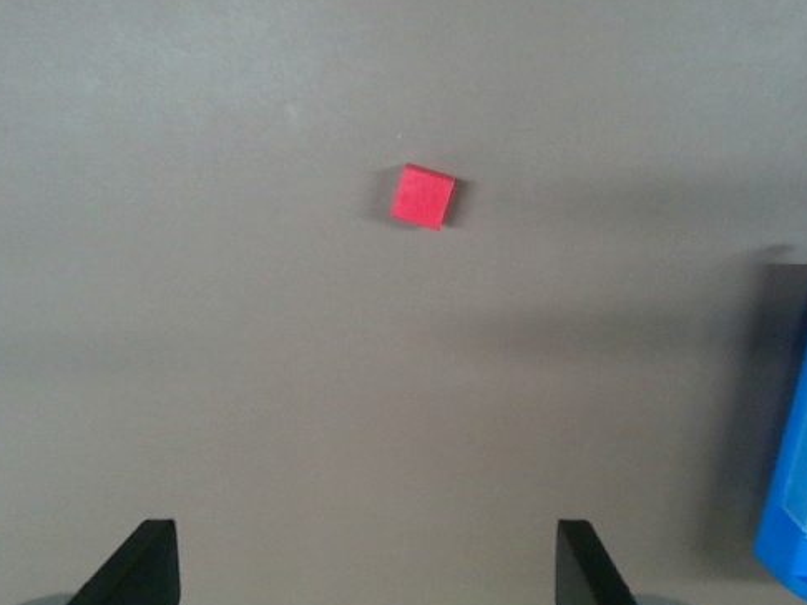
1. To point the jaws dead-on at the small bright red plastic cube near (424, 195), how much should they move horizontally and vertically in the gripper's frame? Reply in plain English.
The in-plane displacement from the gripper axis to the small bright red plastic cube near (424, 195) amounts to 2.1 centimetres to the right and 12.1 centimetres up.
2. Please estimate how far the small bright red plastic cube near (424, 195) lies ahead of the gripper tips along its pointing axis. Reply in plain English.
Ignoring sideways offset, the small bright red plastic cube near (424, 195) is ahead of the fingertips along the gripper's axis by 29.1 centimetres.
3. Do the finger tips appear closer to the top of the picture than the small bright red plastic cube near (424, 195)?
No.
